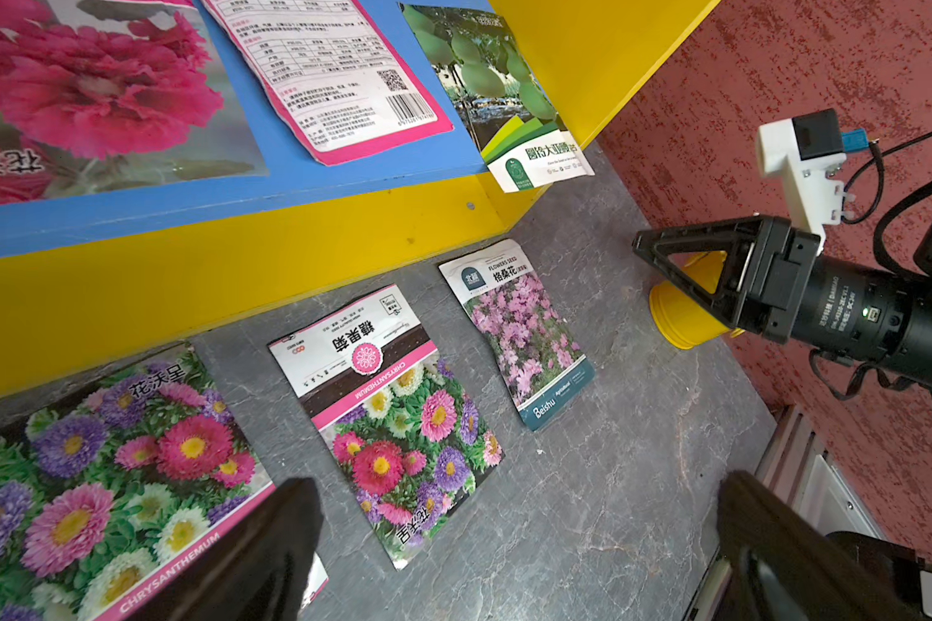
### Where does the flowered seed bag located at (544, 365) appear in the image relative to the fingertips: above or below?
above

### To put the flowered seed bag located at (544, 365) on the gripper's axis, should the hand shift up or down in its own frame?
down

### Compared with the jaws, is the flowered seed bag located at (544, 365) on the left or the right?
right

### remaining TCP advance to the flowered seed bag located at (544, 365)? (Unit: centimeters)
26.5

